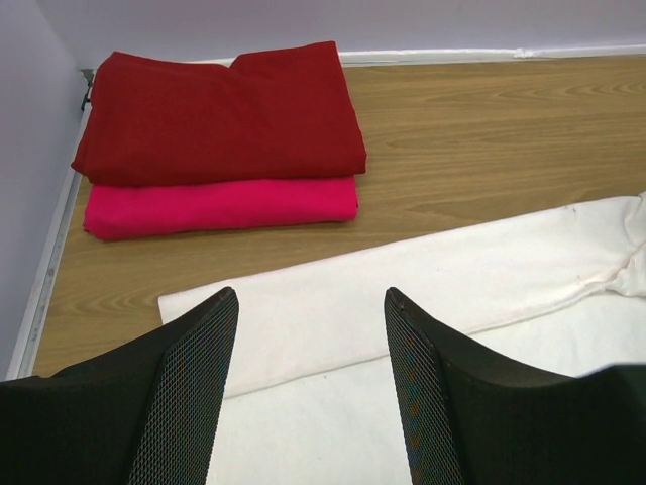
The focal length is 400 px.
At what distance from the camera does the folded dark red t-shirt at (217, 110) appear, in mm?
Around 412 millimeters.
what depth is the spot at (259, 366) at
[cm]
Its depth is about 34.2 centimeters.
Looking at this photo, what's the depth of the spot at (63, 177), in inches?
About 18.3 inches.
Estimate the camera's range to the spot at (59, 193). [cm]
45.5 centimeters.
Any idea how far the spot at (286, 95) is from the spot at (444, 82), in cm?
Close to 22.9 centimeters.
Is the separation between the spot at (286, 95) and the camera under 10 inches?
No.
